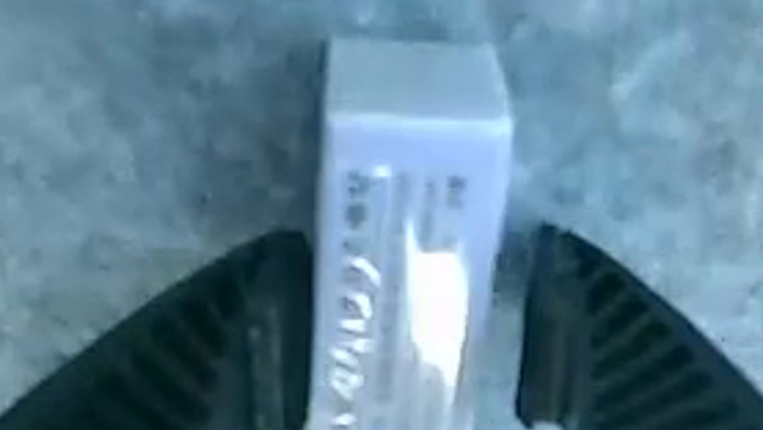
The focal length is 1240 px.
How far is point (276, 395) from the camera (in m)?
0.110
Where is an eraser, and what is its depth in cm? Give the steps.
Pixel: (409, 365)
Edges: (313, 339), (477, 349)
Apparent size = √((477 - 313)² + (349 - 339)²) = 164 px
True size ≈ 1.3 cm
Depth = focal length · true size / apparent size = 1240 · 1.3 / 164 = 9.8 cm
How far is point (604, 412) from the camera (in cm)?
9.9
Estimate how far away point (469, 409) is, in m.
0.104
